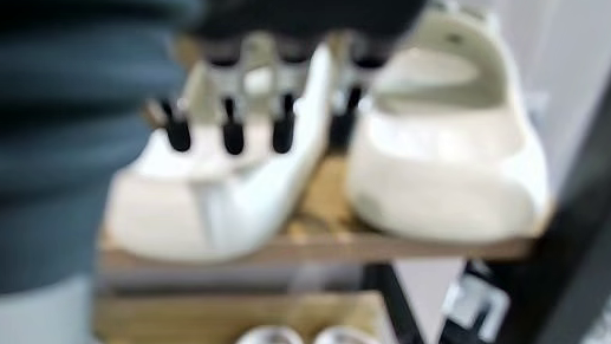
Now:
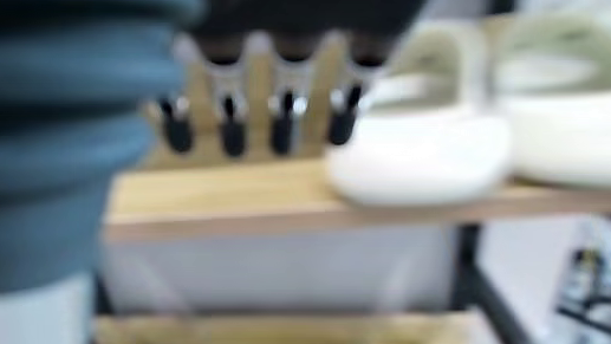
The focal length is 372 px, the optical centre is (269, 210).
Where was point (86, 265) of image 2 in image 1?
on the gripper
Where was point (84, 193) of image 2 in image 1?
on the gripper
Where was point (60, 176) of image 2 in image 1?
on the gripper
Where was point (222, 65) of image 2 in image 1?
on the gripper
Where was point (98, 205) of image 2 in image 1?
on the gripper
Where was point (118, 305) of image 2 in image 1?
hidden
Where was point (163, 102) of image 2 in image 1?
on the gripper
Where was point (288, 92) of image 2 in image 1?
on the gripper
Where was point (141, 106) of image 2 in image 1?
on the gripper
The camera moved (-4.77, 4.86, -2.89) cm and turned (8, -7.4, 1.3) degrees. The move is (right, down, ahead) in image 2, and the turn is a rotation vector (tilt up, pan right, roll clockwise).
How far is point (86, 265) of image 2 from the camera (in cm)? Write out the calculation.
In image 1: it moves with the camera, so can't triangulate
Depth by eye ≈ 7.5 cm
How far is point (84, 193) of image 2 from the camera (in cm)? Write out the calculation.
In image 1: it moves with the camera, so can't triangulate
Depth by eye ≈ 6.5 cm
